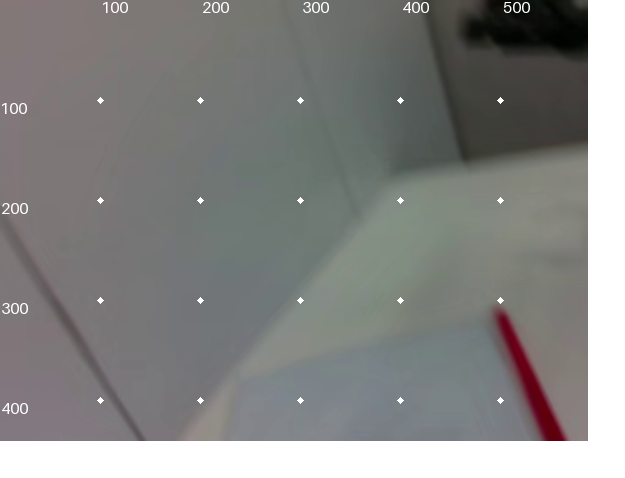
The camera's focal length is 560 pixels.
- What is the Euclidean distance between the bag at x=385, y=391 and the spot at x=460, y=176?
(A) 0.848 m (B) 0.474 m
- B
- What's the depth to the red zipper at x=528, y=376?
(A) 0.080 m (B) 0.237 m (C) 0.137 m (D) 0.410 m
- D
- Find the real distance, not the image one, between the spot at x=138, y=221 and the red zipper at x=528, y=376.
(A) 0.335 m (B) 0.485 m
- A
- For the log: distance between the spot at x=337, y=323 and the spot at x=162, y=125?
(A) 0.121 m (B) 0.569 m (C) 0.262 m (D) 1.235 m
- C
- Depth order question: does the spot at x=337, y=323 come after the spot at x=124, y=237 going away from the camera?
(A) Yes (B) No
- A
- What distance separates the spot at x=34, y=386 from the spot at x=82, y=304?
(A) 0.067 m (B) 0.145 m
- A
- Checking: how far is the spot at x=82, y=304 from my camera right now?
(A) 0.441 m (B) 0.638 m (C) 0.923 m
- A
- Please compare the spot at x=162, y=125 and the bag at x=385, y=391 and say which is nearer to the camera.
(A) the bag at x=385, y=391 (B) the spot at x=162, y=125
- A
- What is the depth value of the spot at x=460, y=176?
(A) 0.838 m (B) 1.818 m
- A
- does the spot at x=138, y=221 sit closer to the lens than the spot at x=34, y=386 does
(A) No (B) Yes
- A
